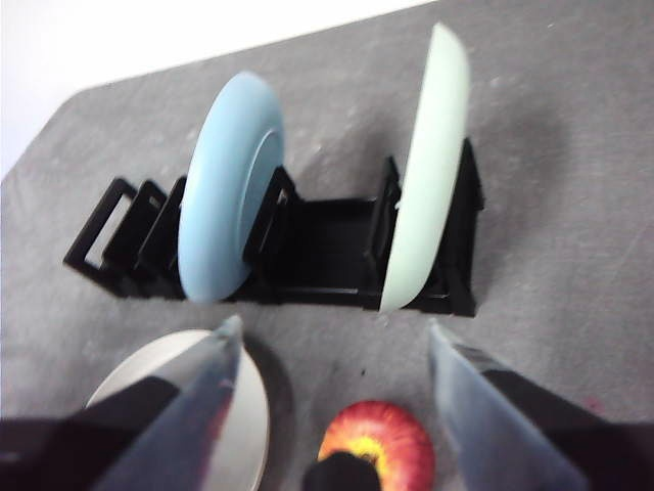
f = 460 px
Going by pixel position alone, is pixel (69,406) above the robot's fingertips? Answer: no
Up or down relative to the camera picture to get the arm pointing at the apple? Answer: down
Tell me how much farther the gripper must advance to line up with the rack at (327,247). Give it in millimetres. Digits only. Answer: 310
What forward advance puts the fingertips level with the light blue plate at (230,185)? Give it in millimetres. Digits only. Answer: 198
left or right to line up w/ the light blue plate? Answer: left
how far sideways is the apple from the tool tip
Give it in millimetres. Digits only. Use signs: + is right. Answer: 30
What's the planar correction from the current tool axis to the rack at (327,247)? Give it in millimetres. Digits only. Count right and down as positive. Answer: [-7, 95]
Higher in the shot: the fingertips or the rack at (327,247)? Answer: the rack at (327,247)
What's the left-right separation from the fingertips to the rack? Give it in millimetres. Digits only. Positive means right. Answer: -7
